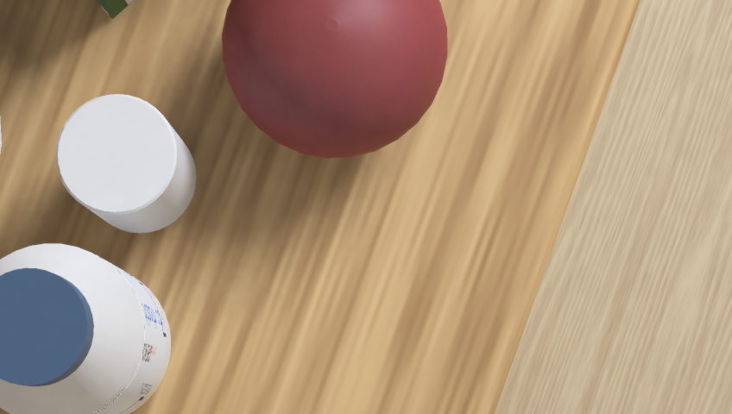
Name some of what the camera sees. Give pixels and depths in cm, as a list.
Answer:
- ball (335, 69): 64.8 cm

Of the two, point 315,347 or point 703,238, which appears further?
point 703,238

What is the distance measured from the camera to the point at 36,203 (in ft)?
2.331

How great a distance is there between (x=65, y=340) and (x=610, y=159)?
97.4 cm

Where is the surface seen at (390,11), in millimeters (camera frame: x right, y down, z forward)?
(7, -55, 652)

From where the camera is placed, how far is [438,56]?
66.7cm

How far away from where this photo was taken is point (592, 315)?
4.982 feet

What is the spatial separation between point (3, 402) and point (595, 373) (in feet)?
3.060

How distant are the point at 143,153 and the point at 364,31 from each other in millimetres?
71

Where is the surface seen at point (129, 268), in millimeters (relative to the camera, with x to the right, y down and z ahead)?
(-73, 19, 708)

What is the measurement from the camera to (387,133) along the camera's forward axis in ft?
2.188

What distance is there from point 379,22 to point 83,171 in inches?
3.67

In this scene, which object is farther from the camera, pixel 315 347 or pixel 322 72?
pixel 315 347

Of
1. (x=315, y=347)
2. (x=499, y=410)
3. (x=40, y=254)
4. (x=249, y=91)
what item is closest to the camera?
(x=40, y=254)

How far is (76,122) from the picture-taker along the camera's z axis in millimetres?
650

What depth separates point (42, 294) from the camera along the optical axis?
588 mm

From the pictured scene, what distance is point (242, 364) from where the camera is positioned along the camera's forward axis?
705 mm

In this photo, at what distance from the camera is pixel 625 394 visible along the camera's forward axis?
1513 mm
